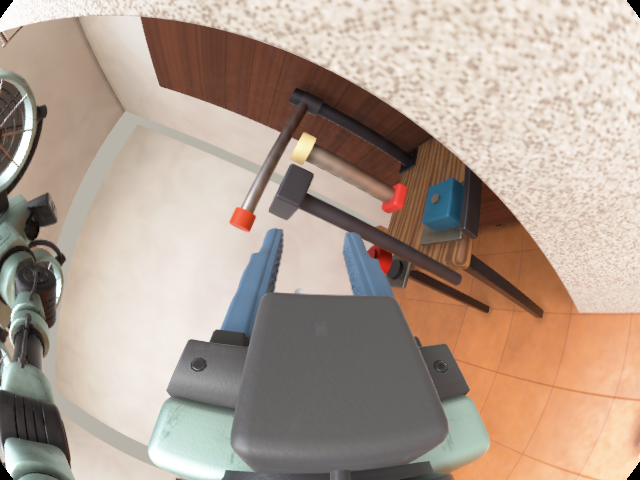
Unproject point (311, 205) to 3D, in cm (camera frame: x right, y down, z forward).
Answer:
(-1.4, -5.5, 37.0)

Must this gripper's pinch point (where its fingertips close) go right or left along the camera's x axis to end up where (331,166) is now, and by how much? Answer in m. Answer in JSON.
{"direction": "right", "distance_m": 0.024}

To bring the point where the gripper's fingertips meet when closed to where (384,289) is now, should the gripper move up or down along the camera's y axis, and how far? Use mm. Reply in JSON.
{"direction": "down", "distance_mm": 22}

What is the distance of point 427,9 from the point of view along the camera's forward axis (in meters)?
0.096

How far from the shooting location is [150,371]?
155.2cm

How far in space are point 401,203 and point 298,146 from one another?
211 mm

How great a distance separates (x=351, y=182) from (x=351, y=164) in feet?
0.107

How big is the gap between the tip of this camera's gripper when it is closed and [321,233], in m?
2.087

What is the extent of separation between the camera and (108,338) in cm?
144.4

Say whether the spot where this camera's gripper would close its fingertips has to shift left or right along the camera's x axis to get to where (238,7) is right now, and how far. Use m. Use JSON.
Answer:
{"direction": "left", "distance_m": 0.070}

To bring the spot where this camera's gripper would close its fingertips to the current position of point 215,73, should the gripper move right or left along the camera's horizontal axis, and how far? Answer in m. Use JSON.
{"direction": "left", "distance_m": 0.478}

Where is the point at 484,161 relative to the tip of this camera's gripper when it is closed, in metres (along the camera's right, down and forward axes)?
(0.195, -0.092, 0.046)

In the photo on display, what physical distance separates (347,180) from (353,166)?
2.8 centimetres

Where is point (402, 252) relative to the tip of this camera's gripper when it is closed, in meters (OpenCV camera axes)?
(0.158, 0.022, 0.250)

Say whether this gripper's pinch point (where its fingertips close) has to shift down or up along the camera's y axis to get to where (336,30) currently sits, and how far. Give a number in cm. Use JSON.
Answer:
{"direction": "up", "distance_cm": 17.7}

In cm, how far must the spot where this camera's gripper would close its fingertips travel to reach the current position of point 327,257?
208.5

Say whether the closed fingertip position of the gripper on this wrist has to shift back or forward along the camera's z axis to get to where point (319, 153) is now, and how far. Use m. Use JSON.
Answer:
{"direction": "forward", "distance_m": 0.213}

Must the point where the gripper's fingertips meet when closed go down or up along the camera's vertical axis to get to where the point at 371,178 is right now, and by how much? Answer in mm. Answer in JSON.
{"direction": "up", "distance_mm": 112}

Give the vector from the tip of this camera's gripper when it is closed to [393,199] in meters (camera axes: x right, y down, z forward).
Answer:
(0.141, -0.076, 0.249)

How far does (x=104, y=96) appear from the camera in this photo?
1.071 metres
